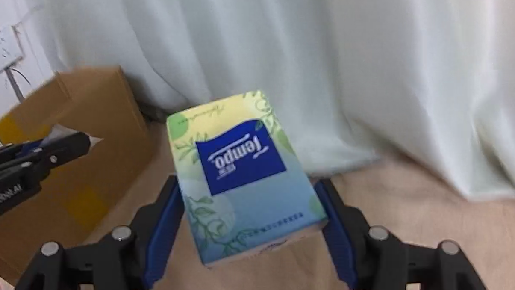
Query: Which sits in front relative to the camera, the cardboard box at pixel <93, 102> or the tissue pack at pixel <249, 196>?
Result: The tissue pack.
Query: Looking at the picture, what's the actual width of the tissue pack at pixel <249, 196>?
Result: 0.049 m.
Query: Compute the norm of the vector from the tissue pack at pixel <249, 196> to the cardboard box at pixel <93, 102>.
Result: 0.292 m.
